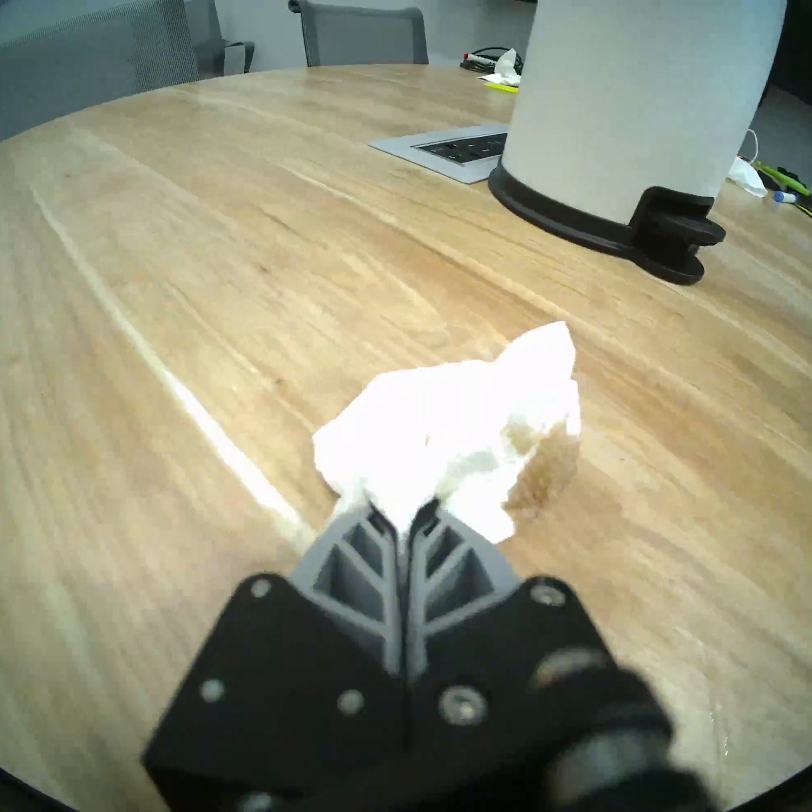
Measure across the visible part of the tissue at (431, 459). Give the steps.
True span ≈ 7.9 cm
Edges: (333, 489), (580, 416)
Span in pixels = √((580 − 333)² + (489 − 416)²) = 258 px
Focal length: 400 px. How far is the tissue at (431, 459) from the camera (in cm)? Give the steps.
Distance from the camera = focal length × true span ÷ span in pixels = 400 × 7.9 ÷ 258 = 12.2 cm
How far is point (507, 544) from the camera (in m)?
0.120
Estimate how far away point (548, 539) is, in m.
0.122
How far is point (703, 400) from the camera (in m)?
0.173
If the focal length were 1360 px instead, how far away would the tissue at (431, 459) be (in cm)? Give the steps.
Distance from the camera = focal length × true span ÷ span in pixels = 1360 × 7.9 ÷ 258 = 41.6 cm
